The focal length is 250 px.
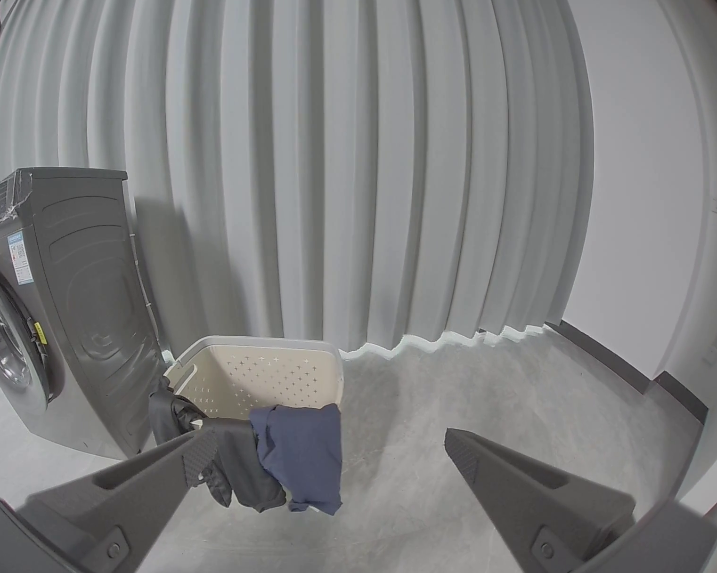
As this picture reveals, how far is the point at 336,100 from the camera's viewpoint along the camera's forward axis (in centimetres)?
78.2

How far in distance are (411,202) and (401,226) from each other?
0.100 metres

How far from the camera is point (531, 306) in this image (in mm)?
1310

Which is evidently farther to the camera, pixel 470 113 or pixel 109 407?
pixel 470 113

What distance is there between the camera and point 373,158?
2.913 ft

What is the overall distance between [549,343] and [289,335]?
4.894 ft

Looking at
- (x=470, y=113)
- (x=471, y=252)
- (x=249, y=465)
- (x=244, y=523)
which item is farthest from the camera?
(x=471, y=252)

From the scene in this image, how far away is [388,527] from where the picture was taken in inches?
16.48

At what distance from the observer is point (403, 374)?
997 mm

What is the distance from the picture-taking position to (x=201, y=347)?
529 millimetres

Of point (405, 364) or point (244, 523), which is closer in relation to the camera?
point (244, 523)

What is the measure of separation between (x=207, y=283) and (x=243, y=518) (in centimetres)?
79.9

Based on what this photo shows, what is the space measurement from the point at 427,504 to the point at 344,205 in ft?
3.201

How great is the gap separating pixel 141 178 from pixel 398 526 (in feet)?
4.382

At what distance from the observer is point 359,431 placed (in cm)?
70.1

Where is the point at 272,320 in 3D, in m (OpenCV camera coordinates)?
(-0.358, 0.140, 0.979)

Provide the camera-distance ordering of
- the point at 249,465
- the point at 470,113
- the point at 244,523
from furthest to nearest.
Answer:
the point at 470,113
the point at 244,523
the point at 249,465

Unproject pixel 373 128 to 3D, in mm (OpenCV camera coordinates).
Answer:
(70, -591, 846)

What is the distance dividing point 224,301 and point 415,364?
87.3 cm

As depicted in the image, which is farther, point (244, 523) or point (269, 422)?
point (244, 523)

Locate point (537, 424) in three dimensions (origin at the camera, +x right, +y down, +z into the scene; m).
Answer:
(0.672, 0.482, 0.717)

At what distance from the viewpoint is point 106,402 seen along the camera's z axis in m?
0.390

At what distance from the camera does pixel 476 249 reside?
110.6 centimetres
